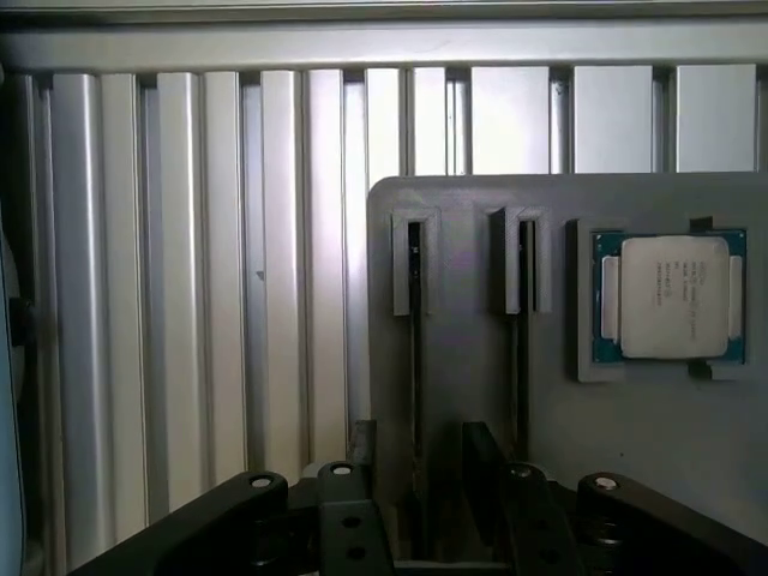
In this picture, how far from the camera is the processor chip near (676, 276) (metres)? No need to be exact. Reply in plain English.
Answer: Close to 0.16 m.
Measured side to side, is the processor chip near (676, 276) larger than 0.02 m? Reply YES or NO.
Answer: YES.
